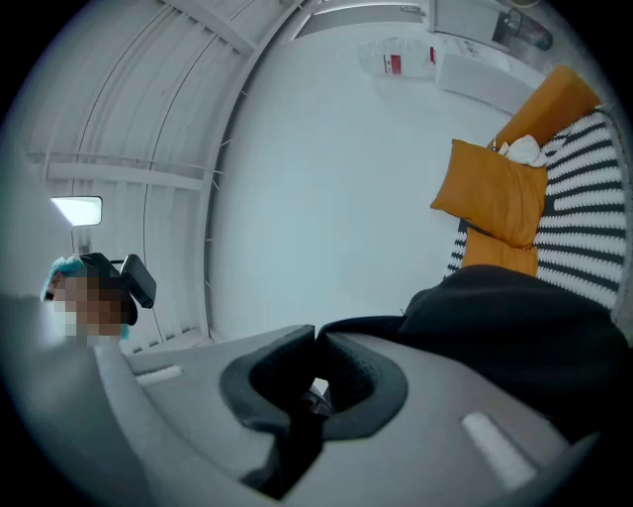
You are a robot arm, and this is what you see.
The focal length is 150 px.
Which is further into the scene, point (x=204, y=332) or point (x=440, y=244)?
point (x=204, y=332)
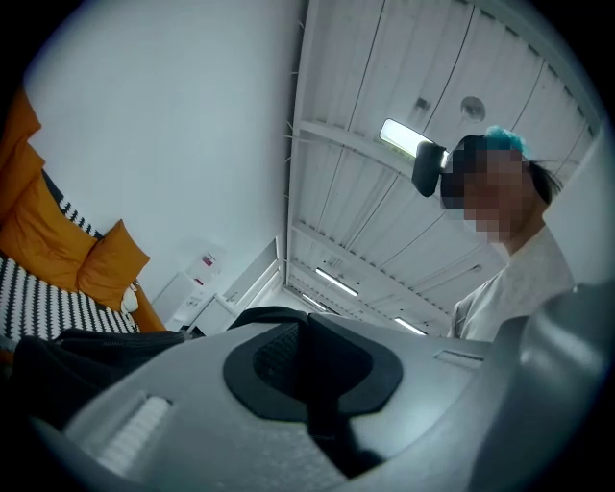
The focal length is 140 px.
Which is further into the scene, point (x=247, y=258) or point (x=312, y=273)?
point (x=312, y=273)
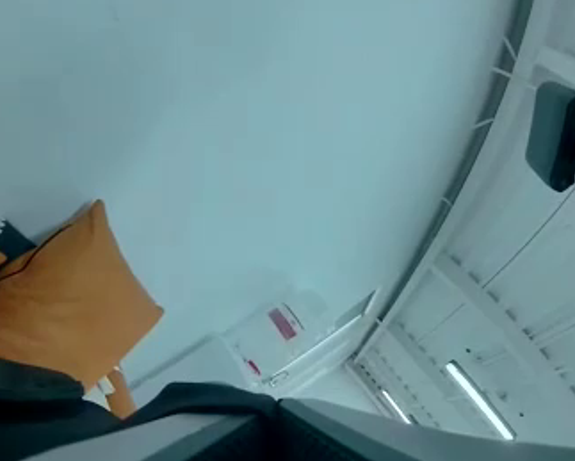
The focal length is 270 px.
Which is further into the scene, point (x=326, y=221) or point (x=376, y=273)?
point (x=376, y=273)
